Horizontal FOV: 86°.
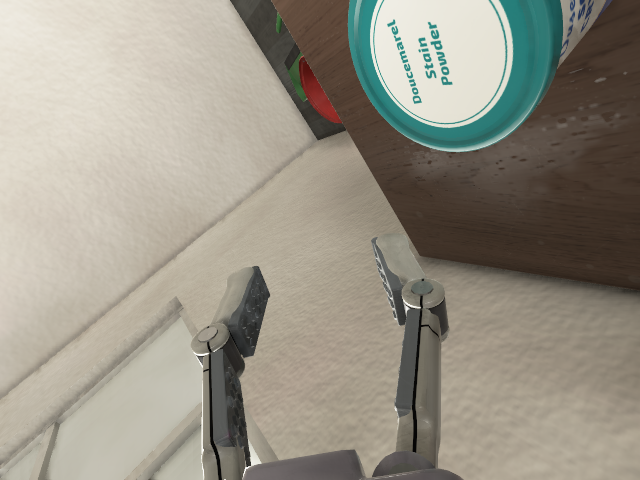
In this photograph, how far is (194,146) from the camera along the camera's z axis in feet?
5.71

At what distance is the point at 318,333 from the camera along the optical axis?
56.0 centimetres

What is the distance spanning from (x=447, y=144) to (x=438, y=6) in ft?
0.23

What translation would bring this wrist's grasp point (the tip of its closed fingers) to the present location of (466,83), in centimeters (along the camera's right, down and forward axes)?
(7.3, -9.4, 4.0)

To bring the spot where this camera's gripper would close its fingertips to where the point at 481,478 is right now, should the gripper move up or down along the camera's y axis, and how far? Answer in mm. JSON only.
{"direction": "down", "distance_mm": 178}

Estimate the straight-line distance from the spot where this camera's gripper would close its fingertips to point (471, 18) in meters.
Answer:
0.13

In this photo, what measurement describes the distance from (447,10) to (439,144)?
0.07m

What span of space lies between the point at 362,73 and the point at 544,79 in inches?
4.01

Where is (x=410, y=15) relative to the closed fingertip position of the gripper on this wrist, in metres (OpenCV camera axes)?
(0.044, -0.126, 0.037)

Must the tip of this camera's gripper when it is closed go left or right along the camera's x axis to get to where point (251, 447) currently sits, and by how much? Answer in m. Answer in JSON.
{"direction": "left", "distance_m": 0.105}

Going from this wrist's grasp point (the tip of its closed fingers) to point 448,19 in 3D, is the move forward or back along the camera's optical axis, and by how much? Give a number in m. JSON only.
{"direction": "forward", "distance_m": 0.026}

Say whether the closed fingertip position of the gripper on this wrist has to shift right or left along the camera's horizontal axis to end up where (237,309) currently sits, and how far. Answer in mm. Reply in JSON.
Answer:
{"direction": "left", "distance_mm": 27}

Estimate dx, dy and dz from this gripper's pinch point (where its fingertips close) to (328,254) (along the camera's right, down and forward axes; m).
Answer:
(0.020, 0.015, 0.641)

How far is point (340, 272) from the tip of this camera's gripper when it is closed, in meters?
0.55

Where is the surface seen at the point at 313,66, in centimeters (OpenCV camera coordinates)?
(-0.8, -21.9, 43.4)

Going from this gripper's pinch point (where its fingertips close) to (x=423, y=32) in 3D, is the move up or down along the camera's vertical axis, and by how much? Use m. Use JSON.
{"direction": "up", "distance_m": 0.118}

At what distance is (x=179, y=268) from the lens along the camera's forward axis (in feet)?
4.85

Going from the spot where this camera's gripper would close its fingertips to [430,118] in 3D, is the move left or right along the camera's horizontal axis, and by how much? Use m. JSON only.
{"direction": "right", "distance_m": 0.064}

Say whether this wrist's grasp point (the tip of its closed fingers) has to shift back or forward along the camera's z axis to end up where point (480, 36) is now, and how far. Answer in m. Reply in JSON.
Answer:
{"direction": "forward", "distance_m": 0.021}

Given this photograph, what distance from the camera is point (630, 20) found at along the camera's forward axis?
207mm
